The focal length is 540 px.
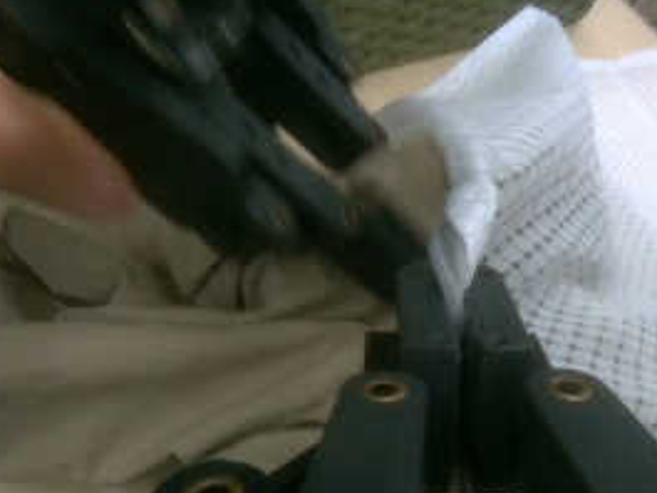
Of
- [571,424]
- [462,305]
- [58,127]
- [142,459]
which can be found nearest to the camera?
[571,424]

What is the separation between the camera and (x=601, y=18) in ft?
1.45

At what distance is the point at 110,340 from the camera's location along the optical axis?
21.1 cm

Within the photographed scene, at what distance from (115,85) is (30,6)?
0.02m

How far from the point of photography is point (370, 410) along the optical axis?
6.6 cm

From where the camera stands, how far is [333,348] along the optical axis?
0.697ft

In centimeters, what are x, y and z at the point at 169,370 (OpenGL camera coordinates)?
(-5.9, -4.7, -21.2)

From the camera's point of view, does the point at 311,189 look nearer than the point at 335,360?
Yes

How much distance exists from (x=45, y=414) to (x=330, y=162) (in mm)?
141

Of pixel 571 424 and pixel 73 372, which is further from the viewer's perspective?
pixel 73 372

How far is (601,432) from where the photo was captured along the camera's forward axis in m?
0.06

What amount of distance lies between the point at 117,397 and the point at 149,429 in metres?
0.02

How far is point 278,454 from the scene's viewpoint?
20.5 centimetres

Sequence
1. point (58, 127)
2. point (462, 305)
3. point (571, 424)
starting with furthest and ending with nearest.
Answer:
point (58, 127) → point (462, 305) → point (571, 424)

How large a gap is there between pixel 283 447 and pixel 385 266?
0.10 m

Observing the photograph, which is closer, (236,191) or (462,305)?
(462,305)

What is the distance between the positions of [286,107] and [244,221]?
0.05 metres

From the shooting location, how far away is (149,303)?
23.0 centimetres

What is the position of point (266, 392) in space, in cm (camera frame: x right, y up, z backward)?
(-2.3, -5.7, -21.2)

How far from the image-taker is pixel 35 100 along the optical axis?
0.12 meters

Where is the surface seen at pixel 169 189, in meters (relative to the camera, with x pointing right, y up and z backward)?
(-0.038, 0.014, -0.138)

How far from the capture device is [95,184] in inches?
5.36
